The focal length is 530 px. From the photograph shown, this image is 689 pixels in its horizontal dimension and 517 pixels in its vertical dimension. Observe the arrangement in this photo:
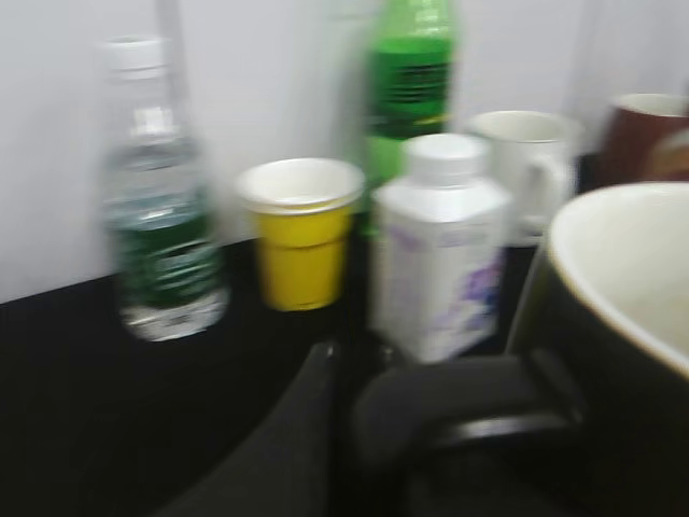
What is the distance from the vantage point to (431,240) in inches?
10.46

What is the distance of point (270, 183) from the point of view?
35.2cm

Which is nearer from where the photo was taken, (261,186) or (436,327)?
(436,327)

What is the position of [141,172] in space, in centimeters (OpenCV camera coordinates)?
(-10.6, -3.5, 27.7)

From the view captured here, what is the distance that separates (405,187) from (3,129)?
23.9 cm

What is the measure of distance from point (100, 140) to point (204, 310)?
0.427 feet

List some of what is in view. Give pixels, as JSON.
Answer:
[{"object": "black cup", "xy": [614, 355]}]

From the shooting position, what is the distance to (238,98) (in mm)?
380

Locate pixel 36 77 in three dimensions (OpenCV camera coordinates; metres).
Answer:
(-0.180, -0.096, 0.312)

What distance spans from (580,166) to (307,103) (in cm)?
31.9

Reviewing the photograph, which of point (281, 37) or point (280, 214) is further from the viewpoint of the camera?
point (281, 37)

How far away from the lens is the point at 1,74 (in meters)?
0.304

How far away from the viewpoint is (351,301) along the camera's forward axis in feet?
1.166

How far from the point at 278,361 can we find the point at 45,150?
0.195m

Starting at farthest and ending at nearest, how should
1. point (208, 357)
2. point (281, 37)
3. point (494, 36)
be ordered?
point (494, 36)
point (281, 37)
point (208, 357)

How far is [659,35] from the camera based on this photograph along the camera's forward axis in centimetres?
57.7

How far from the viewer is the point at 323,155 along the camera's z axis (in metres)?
0.437

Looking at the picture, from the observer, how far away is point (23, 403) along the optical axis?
0.277 metres
